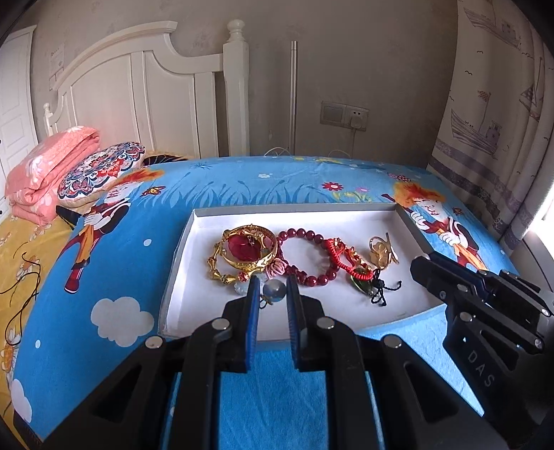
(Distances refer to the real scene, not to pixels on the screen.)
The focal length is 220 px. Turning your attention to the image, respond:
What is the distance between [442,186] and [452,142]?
146 mm

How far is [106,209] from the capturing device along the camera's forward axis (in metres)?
0.31

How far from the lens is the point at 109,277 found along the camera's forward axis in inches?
8.35

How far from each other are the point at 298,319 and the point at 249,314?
0.02 m

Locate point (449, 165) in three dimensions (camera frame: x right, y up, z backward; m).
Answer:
(0.482, 0.167, -0.457)

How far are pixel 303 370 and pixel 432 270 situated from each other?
0.357ft

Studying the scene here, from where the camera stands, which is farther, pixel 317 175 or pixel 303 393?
pixel 317 175

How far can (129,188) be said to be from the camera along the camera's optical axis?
1.191 ft

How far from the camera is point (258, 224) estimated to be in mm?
280

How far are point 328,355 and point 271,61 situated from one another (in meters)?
0.84

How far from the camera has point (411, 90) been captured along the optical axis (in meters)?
0.58

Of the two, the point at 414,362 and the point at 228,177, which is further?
the point at 228,177

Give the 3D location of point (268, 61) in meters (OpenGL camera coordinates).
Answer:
(-0.026, 0.583, -0.622)

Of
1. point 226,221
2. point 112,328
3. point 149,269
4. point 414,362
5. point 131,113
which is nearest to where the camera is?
point 414,362

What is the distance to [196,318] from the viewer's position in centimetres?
18.5

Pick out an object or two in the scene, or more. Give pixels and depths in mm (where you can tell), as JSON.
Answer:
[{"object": "dark red bead bracelet", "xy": [310, 258]}, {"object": "pearl earring", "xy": [275, 292], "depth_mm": 117}, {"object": "curtain", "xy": [495, 101]}, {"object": "patterned pillow", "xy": [100, 171], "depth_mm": 497}, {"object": "shallow grey tray", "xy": [292, 209], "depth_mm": 285}, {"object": "white headboard", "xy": [160, 94], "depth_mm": 683}]

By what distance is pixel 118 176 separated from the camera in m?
0.53

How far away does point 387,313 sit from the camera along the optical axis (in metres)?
0.19
